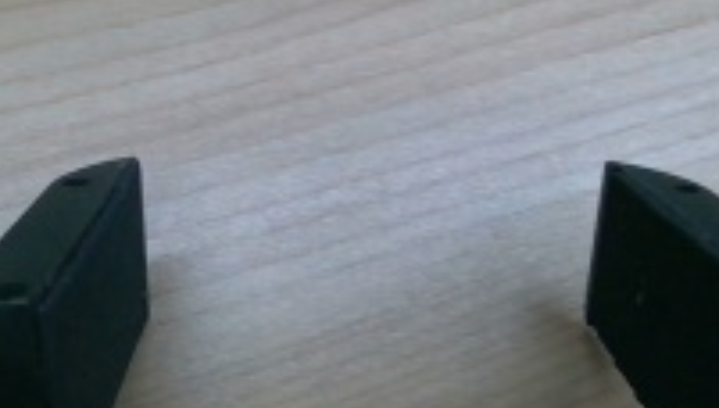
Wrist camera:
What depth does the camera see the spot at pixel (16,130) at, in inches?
4.6 in
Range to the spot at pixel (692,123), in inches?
5.2 in
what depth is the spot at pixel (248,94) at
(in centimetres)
12.5 cm
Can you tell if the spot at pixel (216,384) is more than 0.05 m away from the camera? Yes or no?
yes
